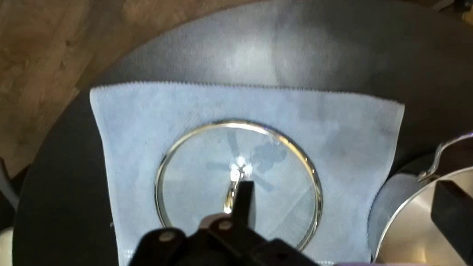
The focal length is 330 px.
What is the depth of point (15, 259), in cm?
56.9
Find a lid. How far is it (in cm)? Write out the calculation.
Pixel: (231, 151)
Endpoints: (158, 170), (321, 191)
Size in pixels = √((321 - 158)² + (191 - 170)²) = 164 px
True size ≈ 24.4 cm
Depth = focal length · true size / size in pixels = 330 · 24.4 / 164 = 49.1 cm
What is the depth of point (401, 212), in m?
0.466
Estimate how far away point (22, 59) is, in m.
1.260
